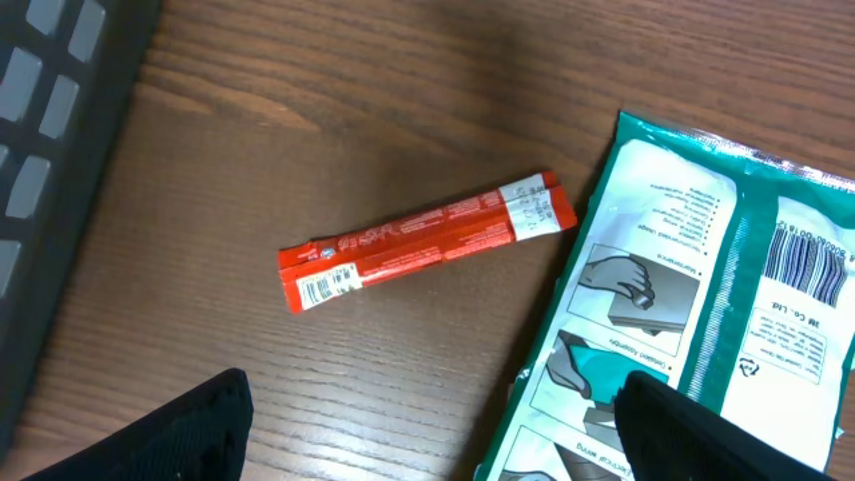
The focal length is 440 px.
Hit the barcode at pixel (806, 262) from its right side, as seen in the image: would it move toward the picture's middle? yes
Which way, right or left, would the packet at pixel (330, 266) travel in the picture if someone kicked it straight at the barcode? right
